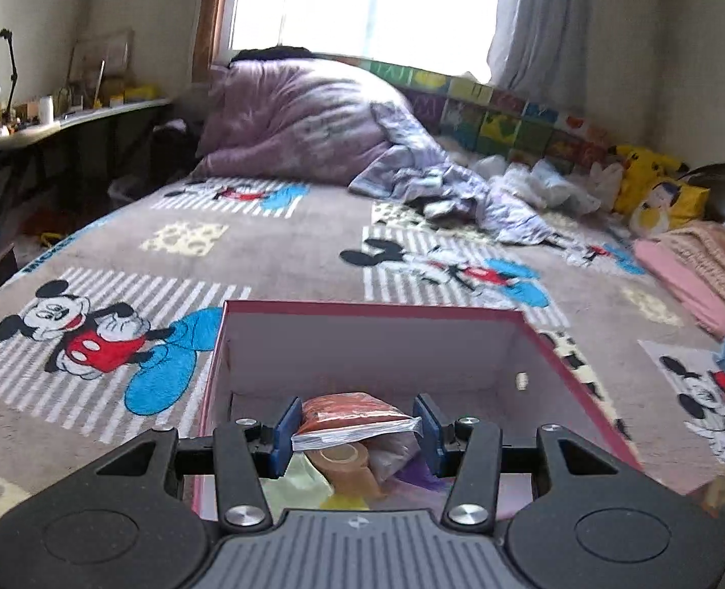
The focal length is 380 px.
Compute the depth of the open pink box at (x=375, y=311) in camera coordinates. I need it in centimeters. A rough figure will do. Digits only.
32
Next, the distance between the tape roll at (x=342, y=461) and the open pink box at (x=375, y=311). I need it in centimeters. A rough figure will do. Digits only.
13
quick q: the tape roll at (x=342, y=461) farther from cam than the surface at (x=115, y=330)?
no
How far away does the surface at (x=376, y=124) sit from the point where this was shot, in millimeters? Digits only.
1075
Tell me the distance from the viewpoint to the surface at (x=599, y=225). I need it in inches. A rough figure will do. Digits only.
47
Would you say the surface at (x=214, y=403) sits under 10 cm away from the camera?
no
